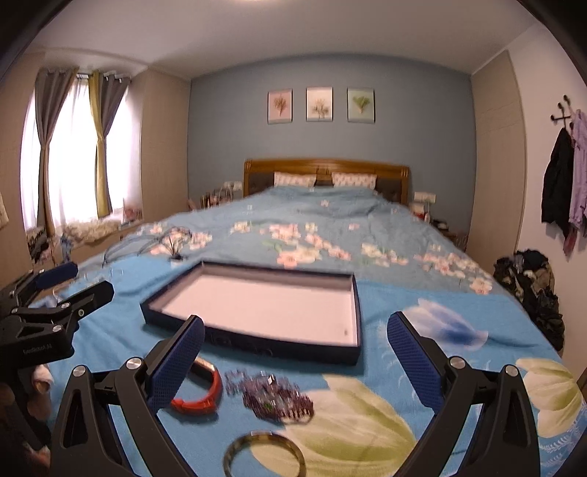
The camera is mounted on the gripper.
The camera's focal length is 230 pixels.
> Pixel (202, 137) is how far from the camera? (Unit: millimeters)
About 2502 mm from the camera.
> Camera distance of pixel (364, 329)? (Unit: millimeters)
It's about 286 mm away.
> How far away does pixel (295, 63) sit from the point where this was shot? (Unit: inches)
Roughly 75.2 in from the viewpoint.
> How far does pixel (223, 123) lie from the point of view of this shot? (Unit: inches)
Approximately 93.4 in.
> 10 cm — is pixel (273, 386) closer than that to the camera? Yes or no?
No
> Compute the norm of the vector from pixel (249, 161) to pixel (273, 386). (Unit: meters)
Around 2.583 m.
